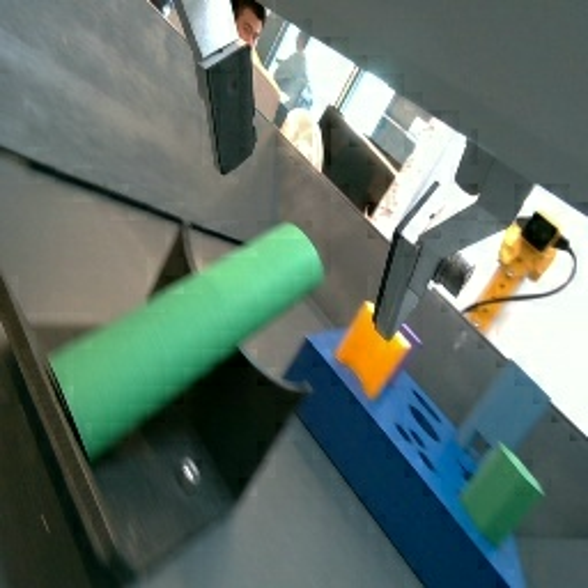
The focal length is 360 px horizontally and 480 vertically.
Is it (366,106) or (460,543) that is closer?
(460,543)

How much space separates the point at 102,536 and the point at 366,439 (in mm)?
236

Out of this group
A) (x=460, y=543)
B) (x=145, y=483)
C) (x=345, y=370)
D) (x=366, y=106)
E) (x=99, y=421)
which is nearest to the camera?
(x=99, y=421)

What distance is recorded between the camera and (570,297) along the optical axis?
652mm

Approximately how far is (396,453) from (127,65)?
0.42 m

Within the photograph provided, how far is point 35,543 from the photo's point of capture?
0.451 ft

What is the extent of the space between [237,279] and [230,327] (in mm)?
22

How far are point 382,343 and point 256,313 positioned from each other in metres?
0.18

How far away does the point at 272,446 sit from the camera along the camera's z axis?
0.662 feet

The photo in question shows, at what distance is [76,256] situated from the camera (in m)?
0.28

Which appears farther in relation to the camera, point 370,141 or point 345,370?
point 370,141

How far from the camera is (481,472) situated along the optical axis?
309 mm

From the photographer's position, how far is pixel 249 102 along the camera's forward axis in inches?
5.89

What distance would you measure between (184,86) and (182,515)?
449 millimetres

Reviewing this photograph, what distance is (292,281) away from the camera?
0.22m

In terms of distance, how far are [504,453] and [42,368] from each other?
328mm

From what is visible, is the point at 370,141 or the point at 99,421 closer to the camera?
the point at 99,421

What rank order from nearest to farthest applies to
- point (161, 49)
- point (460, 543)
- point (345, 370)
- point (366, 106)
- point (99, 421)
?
point (99, 421) → point (460, 543) → point (345, 370) → point (161, 49) → point (366, 106)

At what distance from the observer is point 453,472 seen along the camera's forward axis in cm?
35.5

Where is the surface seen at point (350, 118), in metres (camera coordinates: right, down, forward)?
(0.605, -1.267, 3.439)

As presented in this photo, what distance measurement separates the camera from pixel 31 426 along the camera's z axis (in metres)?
0.17

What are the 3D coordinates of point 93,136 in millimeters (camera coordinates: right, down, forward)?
(-201, -122, 367)

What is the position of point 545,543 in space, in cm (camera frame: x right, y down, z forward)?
(33.8, 24.6, 46.6)
